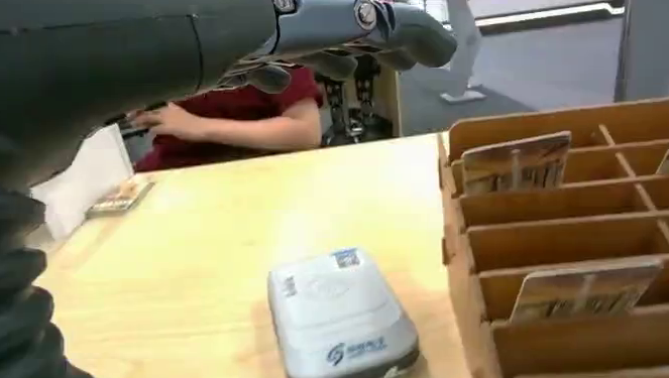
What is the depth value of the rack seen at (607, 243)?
230 mm.
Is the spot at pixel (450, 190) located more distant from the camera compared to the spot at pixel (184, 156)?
No.
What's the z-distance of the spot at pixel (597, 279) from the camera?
176 mm.
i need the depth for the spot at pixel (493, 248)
236 mm.
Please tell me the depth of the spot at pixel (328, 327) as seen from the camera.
289 mm.
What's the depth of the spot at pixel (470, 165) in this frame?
232 mm.
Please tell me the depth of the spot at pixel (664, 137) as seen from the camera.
271 mm.
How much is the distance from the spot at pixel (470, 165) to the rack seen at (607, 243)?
86 mm.
